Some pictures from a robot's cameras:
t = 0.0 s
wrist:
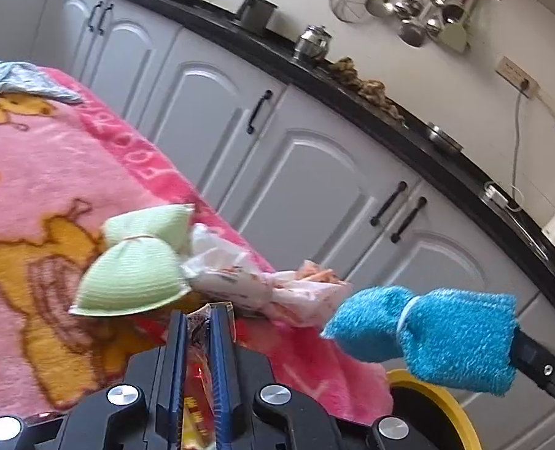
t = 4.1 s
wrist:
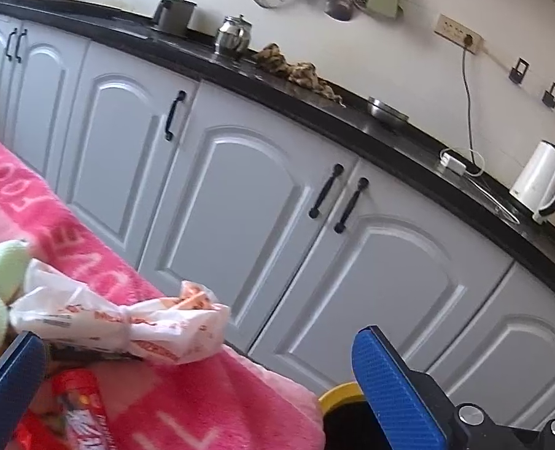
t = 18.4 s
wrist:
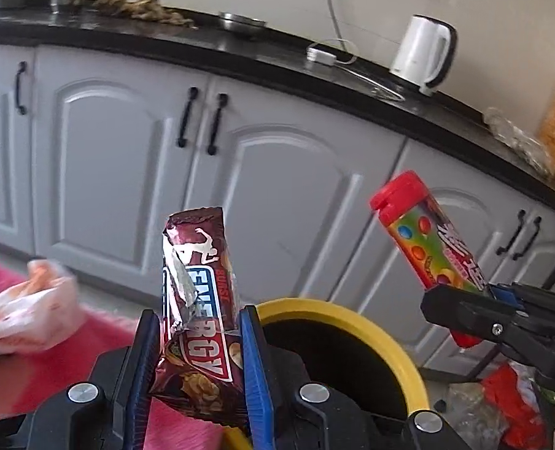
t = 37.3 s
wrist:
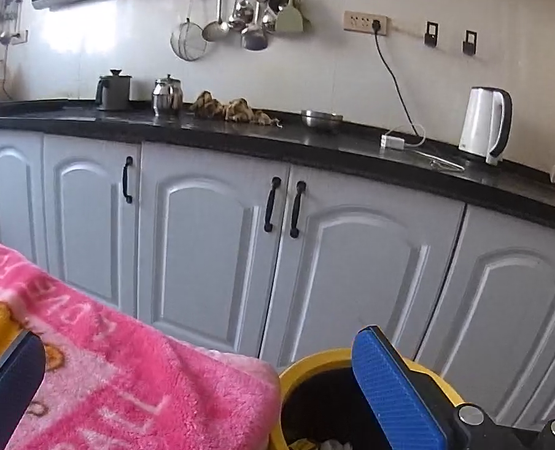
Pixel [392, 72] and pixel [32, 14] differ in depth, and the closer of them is pixel [392, 72].
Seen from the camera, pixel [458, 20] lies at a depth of 108.1 centimeters.
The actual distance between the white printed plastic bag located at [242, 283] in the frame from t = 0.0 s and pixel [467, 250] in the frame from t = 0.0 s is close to 66.4 centimeters.
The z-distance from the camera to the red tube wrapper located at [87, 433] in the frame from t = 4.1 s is 18.5 centimeters.
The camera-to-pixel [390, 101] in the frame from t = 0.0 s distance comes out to 129.2 centimeters.
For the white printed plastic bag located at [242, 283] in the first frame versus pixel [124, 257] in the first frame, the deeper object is the white printed plastic bag located at [242, 283] in the first frame.
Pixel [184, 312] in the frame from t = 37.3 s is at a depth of 102.1 centimeters.
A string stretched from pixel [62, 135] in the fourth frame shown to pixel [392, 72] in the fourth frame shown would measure 110.0 centimeters.
